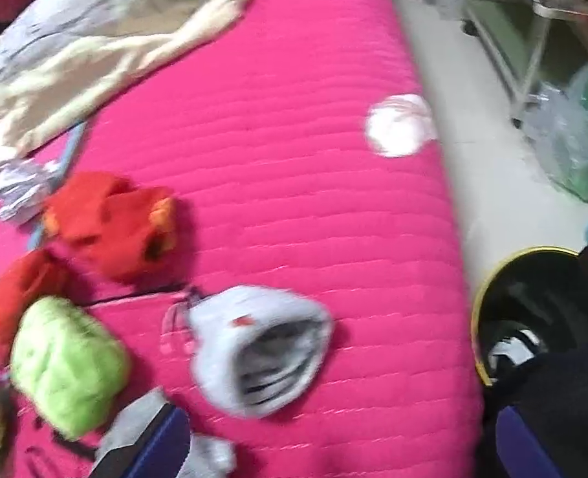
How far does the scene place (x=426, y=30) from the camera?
3.583ft

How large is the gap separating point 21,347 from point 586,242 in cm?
92.4

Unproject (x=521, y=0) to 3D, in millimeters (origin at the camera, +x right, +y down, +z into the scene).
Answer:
(659, -778, 927)

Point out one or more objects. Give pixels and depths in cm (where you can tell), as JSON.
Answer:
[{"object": "bin", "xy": [476, 326]}, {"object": "bed cover", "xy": [287, 160], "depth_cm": 27.8}]

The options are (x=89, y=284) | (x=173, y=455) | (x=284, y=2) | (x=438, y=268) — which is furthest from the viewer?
(x=284, y=2)

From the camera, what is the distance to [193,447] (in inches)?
6.34

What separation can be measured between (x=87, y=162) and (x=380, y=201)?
0.268 meters

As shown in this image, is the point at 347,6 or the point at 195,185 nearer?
the point at 195,185

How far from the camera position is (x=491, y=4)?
36.98 inches

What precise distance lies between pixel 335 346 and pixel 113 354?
0.124 metres

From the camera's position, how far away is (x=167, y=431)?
0.309 feet

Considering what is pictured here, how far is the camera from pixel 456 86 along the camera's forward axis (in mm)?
944

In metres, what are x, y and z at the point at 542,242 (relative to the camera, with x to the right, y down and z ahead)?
(0.503, -0.008, 0.702)

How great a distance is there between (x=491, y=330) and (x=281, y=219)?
527 mm

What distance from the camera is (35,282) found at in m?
0.214

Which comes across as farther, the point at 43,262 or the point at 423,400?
the point at 43,262

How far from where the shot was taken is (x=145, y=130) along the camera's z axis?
13.08 inches

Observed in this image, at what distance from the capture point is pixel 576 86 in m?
0.639
